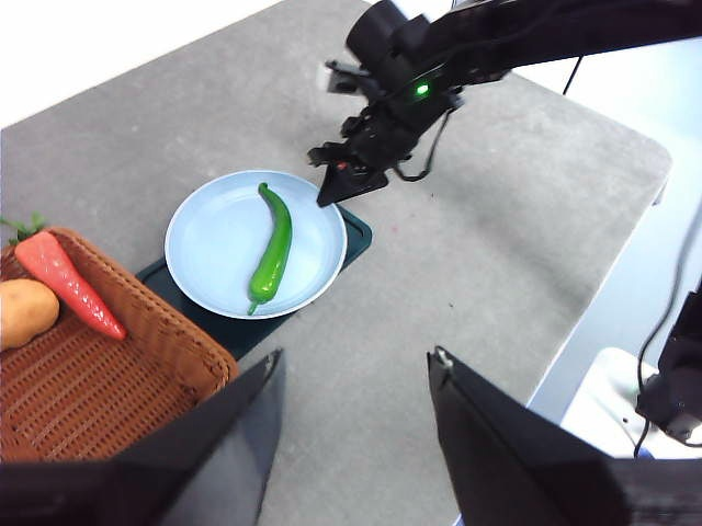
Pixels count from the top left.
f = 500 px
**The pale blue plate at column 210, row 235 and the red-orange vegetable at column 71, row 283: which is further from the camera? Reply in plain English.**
Of the pale blue plate at column 210, row 235 and the red-orange vegetable at column 71, row 283, the more distant from the viewpoint is the pale blue plate.

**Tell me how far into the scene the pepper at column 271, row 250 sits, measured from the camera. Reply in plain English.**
The range from the camera to the pepper at column 271, row 250 is 599 millimetres.

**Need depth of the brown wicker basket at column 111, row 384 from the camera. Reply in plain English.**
The range from the camera to the brown wicker basket at column 111, row 384 is 489 millimetres.

